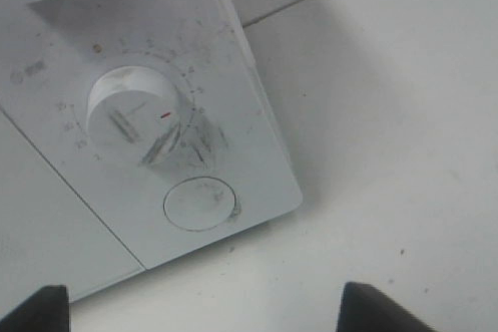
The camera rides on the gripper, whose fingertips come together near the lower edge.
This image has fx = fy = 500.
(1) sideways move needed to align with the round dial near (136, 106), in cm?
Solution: 2.2 left
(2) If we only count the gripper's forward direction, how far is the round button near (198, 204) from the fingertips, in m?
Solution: 0.122
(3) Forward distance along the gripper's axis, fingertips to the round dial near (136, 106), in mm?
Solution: 81
